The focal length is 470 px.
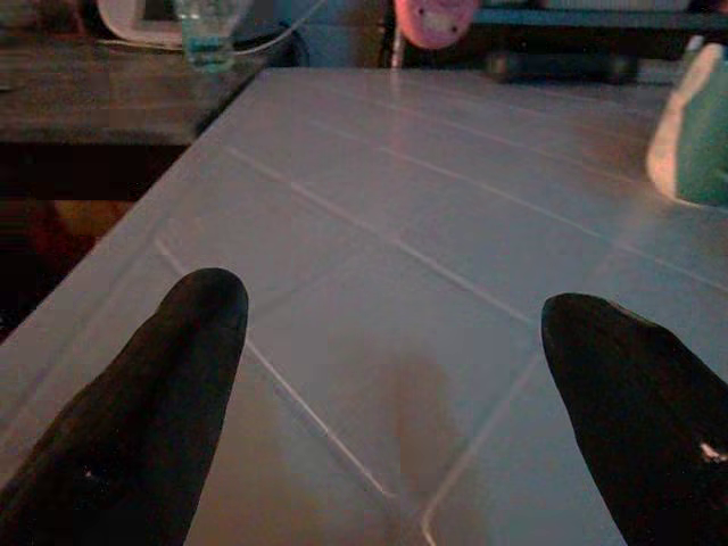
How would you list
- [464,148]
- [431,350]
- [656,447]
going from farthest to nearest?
1. [464,148]
2. [431,350]
3. [656,447]

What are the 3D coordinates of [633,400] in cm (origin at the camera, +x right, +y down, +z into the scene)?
(4.1, 2.0, 7.0)

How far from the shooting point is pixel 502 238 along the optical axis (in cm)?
25.8

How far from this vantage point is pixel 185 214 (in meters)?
0.273

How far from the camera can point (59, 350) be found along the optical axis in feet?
0.578

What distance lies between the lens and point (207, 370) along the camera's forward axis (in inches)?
3.10

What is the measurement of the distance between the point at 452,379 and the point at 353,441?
4.5 cm

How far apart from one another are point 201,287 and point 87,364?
0.113m

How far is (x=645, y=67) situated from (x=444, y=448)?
2.213 ft

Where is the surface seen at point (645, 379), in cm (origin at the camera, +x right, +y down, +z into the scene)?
(4.2, 1.6, 6.9)

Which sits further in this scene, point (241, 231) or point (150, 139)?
point (150, 139)

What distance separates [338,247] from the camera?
245 millimetres

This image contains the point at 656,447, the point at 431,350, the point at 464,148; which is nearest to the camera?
the point at 656,447

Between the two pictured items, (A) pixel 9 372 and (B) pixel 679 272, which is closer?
(A) pixel 9 372

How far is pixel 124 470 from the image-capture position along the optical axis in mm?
56

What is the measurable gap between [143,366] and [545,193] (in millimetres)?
294

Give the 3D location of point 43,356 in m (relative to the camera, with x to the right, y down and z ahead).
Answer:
(-0.122, 0.032, 0.173)

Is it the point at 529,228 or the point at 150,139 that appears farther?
the point at 150,139

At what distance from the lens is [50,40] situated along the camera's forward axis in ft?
2.603

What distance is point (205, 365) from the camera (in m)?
0.077

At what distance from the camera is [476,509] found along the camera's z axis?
0.131 metres

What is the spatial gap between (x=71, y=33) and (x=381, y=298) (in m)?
0.954

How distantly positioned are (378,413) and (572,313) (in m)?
0.085
